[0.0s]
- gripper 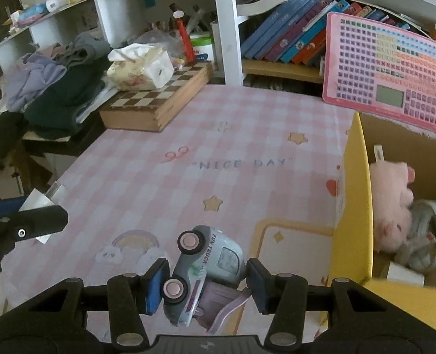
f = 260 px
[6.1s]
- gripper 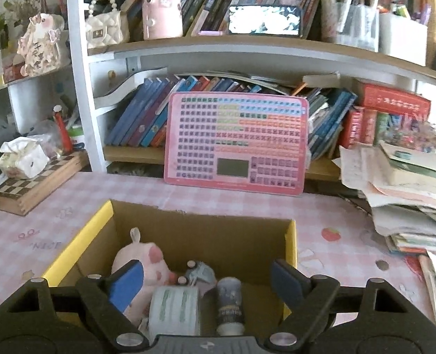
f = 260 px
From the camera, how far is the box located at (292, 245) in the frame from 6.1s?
25.5 centimeters.
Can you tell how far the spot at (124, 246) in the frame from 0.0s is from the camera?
28.8 centimeters.
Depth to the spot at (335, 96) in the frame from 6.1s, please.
58.6 centimeters.
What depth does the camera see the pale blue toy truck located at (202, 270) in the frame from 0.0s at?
11.3 centimeters.
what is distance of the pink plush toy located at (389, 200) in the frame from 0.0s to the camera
24.5 centimeters.
